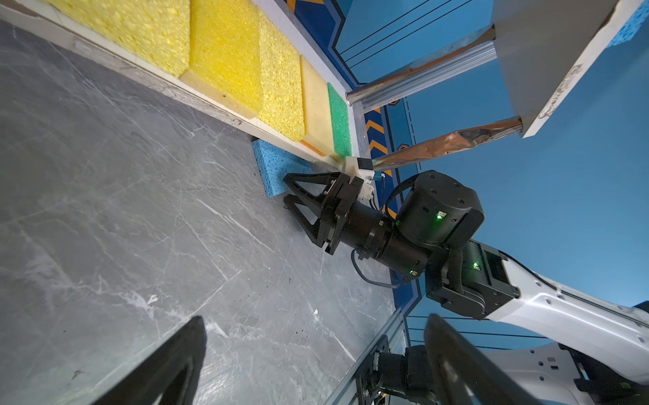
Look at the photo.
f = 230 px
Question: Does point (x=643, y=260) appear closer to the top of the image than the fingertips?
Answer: Yes.

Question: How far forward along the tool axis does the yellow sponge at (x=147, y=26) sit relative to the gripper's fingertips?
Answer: Looks like 0.111 meters.

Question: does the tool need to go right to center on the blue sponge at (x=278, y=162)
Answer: No

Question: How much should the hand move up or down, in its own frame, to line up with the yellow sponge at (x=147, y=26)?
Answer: Move the gripper 0.114 meters up.

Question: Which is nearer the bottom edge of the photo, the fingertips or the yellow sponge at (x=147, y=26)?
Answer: The fingertips are nearer the bottom of the photo than the yellow sponge at (x=147, y=26).

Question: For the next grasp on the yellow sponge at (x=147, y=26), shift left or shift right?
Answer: The yellow sponge at (x=147, y=26)? left.

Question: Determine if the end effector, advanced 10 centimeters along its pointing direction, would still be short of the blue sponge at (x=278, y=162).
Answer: Yes

